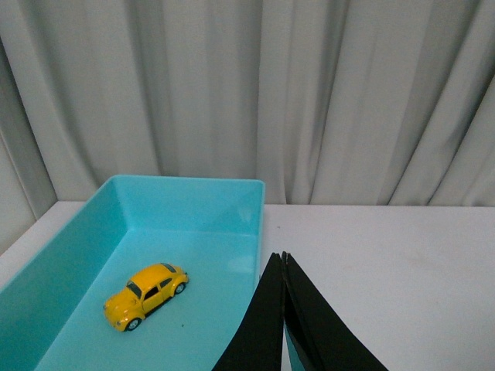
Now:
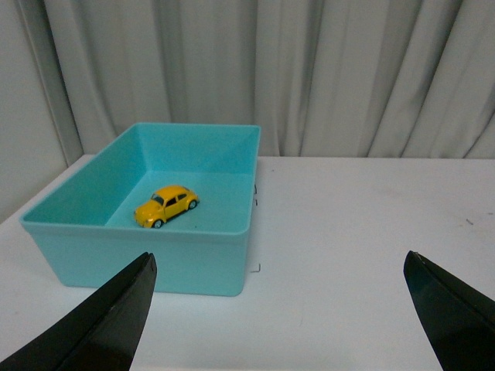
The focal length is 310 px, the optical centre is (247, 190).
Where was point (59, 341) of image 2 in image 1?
on the gripper
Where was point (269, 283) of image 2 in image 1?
hidden
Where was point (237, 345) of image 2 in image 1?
hidden
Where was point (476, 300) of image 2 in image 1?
on the gripper
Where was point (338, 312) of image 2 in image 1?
hidden
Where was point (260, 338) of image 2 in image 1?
hidden
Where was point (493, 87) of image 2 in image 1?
out of view
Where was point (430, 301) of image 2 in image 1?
on the gripper
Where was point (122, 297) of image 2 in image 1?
on the gripper
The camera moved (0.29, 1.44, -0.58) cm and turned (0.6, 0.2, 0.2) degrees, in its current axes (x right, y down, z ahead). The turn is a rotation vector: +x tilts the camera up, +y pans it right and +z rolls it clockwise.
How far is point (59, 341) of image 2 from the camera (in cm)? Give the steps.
In image 1: it moves with the camera, so can't triangulate
Estimated depth ≈ 6.4 cm
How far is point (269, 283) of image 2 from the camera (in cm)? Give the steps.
In image 1: hidden, so can't triangulate
Estimated depth ≈ 41.6 cm
